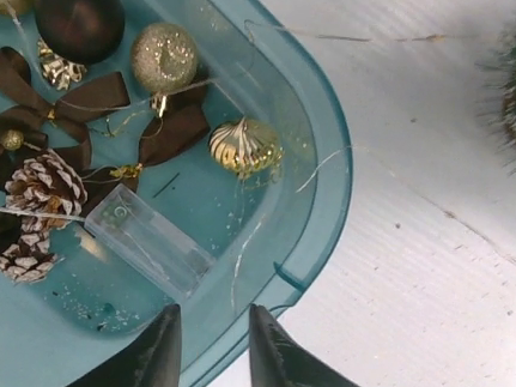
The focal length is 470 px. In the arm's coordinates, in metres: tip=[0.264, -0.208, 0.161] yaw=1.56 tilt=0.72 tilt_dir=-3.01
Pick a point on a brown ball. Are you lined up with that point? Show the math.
Brown ball: at (78, 16)
Spot straight below the gripper: (247, 244)
Gap right in the image ≈ -0.084 m
Gap up in the image ≈ 0.127 m
Image right, in the arm's axes = (cos(yaw), sin(yaw)) = (cos(1.56), sin(1.56)) = (0.011, 1.000)
Image up, in the arm's axes = (-sin(yaw), cos(yaw)) = (-1.000, 0.011)
Move = gap right × image right + gap up × image up = -0.084 × (0.011, 1.000) + 0.127 × (-1.000, 0.011) = (-0.128, -0.083) m
Goal = tip + move = (0.264, -0.208) + (-0.128, -0.083) = (0.136, -0.291) m
Length of the move = √((-0.128)² + (-0.083)²) = 0.153 m
Lined up (within 0.02 m)? 0.153 ≥ 0.02, so no
